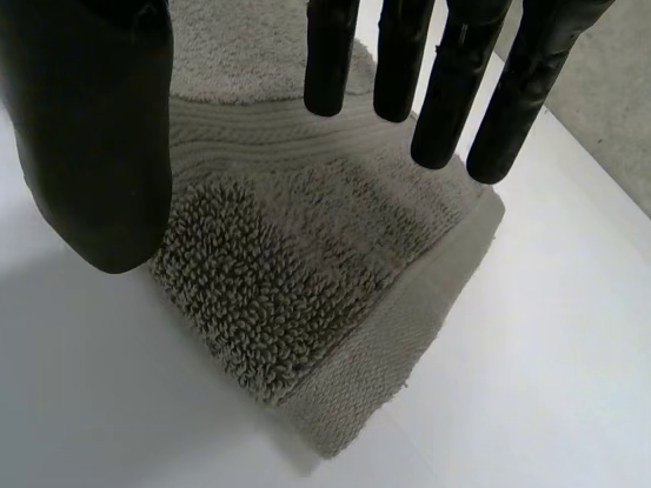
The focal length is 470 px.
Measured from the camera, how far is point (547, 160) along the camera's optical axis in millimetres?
451

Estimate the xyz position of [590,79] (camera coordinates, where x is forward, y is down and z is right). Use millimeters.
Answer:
(546, -198, 318)

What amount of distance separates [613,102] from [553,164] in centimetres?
16.8

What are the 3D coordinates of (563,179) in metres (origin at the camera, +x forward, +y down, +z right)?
(0.446, -0.063, 0.231)

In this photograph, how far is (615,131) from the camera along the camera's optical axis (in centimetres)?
55.1

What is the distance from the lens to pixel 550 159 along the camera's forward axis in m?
0.459

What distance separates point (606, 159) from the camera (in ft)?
1.860

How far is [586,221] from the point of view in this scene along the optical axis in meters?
0.413

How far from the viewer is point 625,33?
1.675 feet

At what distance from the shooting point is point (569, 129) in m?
0.576

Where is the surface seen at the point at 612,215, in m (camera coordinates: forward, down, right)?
(0.475, -0.029, 0.297)

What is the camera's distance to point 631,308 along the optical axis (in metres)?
0.359

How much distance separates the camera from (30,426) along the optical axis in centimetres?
12.5

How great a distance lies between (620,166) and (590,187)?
0.116 metres
